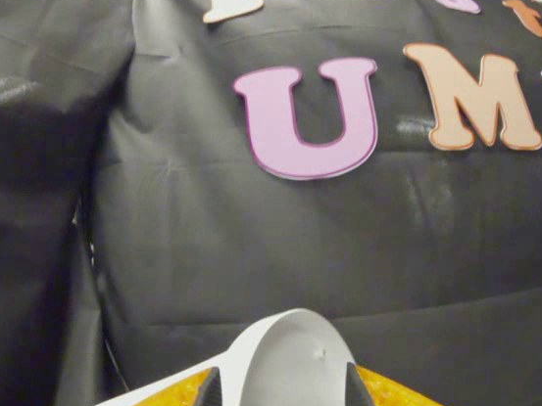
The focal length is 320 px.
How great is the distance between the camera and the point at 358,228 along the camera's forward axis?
59.7 cm

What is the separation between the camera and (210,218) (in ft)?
2.04

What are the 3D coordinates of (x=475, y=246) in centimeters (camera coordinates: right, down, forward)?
(42.2, 8.7, 56.1)

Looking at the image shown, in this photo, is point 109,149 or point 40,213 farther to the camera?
point 109,149

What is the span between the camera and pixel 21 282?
342mm

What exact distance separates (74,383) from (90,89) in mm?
647

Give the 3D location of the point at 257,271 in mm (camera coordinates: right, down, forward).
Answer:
(-27, 149, 599)

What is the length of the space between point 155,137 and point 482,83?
2.503ft

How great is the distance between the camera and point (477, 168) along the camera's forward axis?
0.58 meters

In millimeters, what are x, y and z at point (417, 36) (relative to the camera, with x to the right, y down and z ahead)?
(340, -487, 628)

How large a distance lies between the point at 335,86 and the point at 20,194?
634 mm

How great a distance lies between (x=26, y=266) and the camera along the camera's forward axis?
0.36 meters

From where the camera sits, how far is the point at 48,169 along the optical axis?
1.499 ft

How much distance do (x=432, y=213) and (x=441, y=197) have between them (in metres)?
0.04

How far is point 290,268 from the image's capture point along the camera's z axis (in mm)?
597

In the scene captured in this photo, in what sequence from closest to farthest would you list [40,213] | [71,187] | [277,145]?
[40,213] < [71,187] < [277,145]

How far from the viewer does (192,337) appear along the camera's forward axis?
562 millimetres

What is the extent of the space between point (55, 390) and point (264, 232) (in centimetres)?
49.6

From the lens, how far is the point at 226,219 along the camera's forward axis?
62.2 cm

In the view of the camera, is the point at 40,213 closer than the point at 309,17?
Yes

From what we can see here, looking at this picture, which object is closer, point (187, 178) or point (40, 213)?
point (40, 213)

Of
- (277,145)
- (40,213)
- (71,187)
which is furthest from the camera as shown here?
(277,145)

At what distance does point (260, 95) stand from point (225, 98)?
7.7 centimetres
